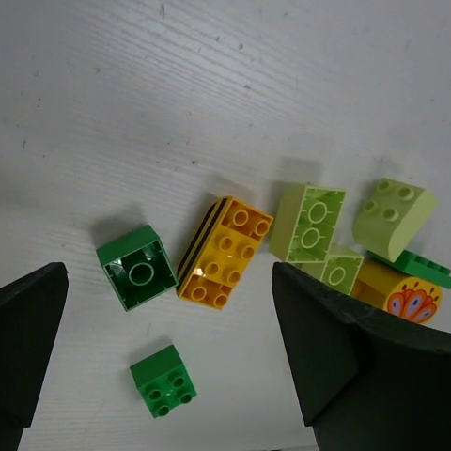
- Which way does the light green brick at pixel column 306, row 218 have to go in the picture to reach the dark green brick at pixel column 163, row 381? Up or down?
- down
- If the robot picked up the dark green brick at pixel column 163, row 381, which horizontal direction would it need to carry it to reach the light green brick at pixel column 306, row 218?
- right
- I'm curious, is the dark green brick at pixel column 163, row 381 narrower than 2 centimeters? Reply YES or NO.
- NO
